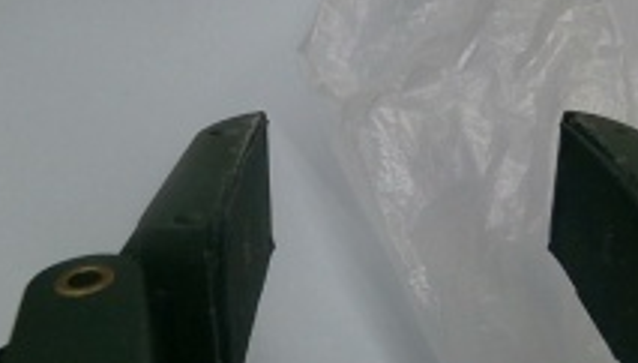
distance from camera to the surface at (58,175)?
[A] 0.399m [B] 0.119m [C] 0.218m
C
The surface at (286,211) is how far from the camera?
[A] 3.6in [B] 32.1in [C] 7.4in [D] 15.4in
C
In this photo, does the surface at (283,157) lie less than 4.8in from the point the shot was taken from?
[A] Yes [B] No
B
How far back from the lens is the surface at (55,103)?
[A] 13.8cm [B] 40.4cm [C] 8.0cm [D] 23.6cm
D
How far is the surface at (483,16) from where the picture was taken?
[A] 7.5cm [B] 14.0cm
B
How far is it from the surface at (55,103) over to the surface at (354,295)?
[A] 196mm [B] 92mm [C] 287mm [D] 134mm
D
